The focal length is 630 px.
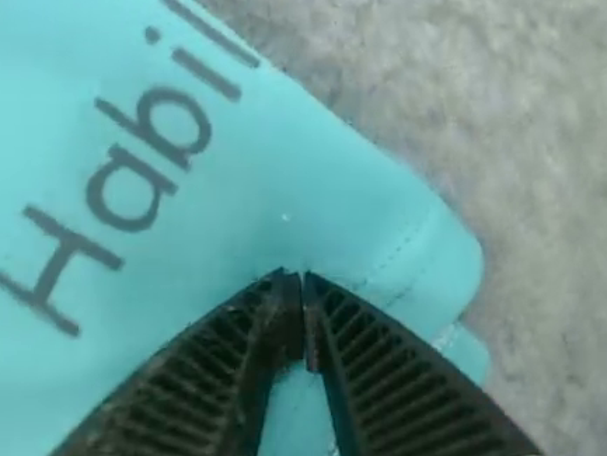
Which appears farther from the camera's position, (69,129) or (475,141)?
(475,141)

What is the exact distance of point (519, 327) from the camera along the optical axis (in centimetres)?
14.4

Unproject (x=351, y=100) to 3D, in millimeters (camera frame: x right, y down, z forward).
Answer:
(10, -26, 130)

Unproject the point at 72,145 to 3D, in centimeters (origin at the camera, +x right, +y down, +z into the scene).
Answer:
(-4.1, -1.5, 11.5)

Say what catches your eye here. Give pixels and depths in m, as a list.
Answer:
- teal shirt [111,157]: 0.116 m

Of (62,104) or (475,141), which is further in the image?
(475,141)

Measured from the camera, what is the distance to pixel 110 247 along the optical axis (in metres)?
0.12

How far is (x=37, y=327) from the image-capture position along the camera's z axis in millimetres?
120

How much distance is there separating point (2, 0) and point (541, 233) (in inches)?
4.54

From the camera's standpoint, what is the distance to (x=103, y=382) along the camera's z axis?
0.403ft

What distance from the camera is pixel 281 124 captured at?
0.386 ft

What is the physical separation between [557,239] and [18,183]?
11.0cm

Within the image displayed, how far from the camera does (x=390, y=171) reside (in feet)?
0.40

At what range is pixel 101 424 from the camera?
0.09m

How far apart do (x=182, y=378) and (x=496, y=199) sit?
0.08 metres

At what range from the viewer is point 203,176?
0.12 m
